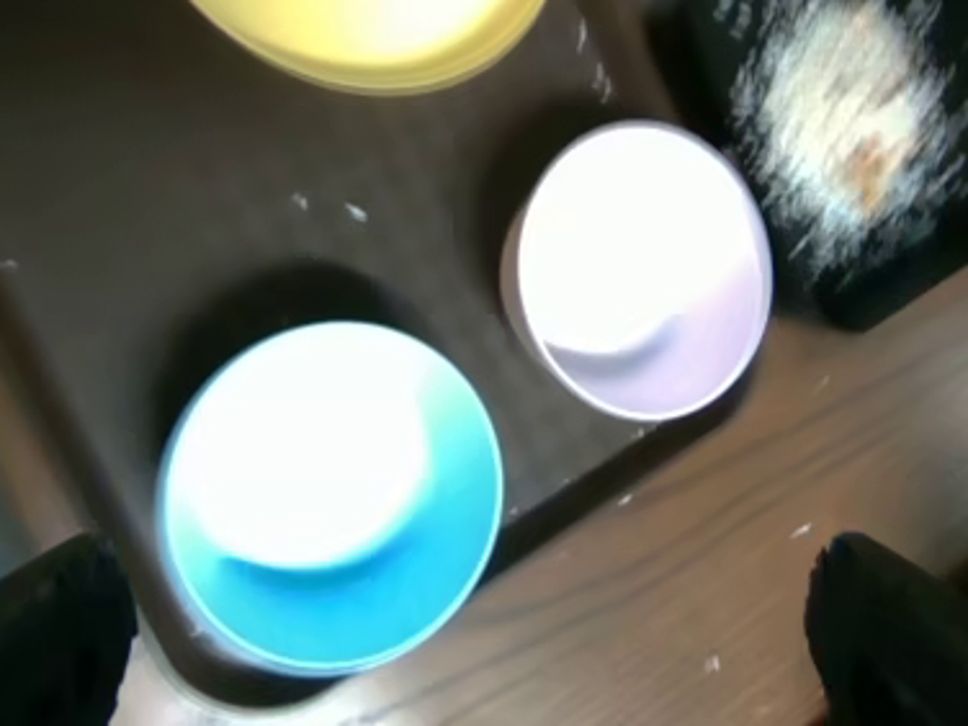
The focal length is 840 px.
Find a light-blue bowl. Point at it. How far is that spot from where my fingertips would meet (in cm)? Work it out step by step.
Where the fingertips would meet: at (451, 580), depth ≈ 9.5 cm
Light-blue bowl: at (312, 619), depth ≈ 30.8 cm
Ahead = object depth − fingertip depth = 30.8 − 9.5 = 21.3 cm
Right of the fingertips ≈ -5.3 cm
Down from the fingertips ≈ 9.0 cm
Straight-line distance = √(ahead² + right² + down²) = √(21.3² + (-5.3)² + 9.0²) = 23.7 cm
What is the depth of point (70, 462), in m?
0.304
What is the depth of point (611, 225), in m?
0.390
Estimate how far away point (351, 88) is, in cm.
34.2
